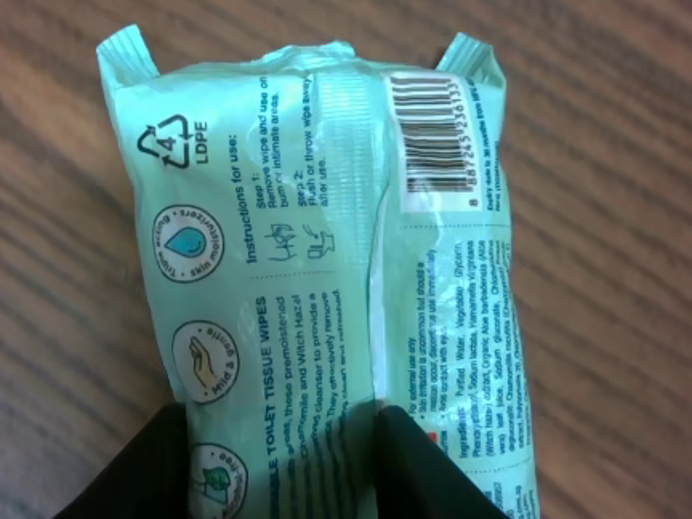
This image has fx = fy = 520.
How do I reposition the tool tip sideways and up or down so it's aimed at the packet located at (324,213)? Report lengths in centimetres. Roughly is fine. Positive means right and down. [+0, -4]
How do I reposition the tool tip sideways and up or down so it's aimed at the barcode located at (438,152)? Report lengths in centimetres. Roughly is fine. Count right and down as positive. [+3, -5]
Please tell me the depth of the barcode located at (438,152) as seen from the camera. Report lengths in centimetres. Roughly is fine. 9
